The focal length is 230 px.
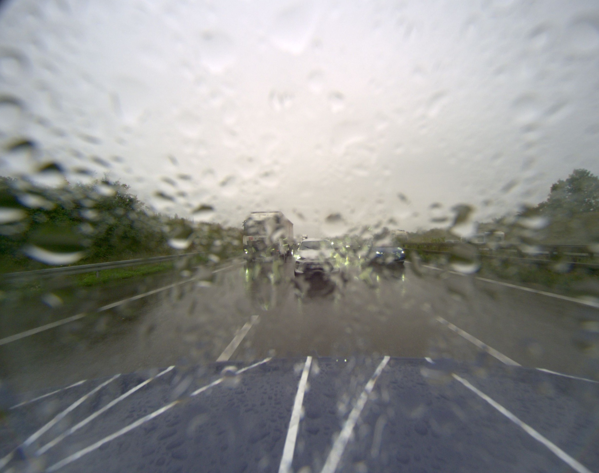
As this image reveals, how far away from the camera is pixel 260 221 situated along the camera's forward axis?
1714 cm

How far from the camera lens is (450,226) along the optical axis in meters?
64.3

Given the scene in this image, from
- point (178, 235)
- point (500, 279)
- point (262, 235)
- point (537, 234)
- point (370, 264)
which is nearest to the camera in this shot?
point (500, 279)

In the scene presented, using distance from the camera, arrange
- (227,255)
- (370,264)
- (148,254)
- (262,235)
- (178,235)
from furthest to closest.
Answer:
(178,235) > (227,255) > (148,254) > (262,235) > (370,264)

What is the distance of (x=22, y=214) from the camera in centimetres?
1090

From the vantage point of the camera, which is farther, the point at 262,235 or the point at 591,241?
the point at 591,241

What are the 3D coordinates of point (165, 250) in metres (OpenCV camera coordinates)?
(-11.32, 1.22, 20.11)

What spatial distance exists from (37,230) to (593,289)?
20787mm

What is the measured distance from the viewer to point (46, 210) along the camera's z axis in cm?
1162

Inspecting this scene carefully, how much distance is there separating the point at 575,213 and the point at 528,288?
44410 millimetres

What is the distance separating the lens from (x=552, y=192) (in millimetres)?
46537

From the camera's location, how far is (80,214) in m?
14.1

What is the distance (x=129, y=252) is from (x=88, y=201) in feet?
13.2

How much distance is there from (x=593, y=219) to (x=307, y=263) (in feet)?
144

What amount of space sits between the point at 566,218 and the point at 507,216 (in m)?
13.5

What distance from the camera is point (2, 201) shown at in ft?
34.3

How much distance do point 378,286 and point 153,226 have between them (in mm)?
17397

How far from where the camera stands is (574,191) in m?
43.5

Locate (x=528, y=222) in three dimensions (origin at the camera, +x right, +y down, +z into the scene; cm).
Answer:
(4054, -248, 3872)

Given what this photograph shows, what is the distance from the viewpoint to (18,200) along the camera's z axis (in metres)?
11.1

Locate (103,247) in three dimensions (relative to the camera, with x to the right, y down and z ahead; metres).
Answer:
(-11.97, 0.69, 14.69)

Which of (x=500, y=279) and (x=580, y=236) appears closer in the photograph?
(x=500, y=279)
